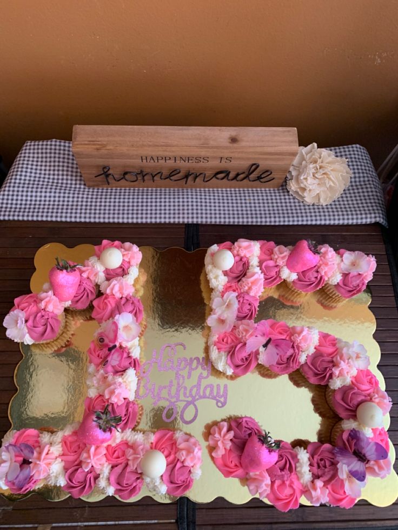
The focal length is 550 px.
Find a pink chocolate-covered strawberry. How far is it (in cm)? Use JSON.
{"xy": [64, 280], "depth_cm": 62.9}
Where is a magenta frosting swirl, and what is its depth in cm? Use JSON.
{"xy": [348, 401], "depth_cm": 61.7}
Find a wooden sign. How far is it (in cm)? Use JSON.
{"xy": [184, 156], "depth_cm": 68.4}
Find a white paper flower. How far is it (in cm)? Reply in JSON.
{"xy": [317, 175], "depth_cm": 73.1}
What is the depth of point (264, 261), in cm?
68.1
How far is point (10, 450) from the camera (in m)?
0.58
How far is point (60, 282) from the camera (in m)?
0.63
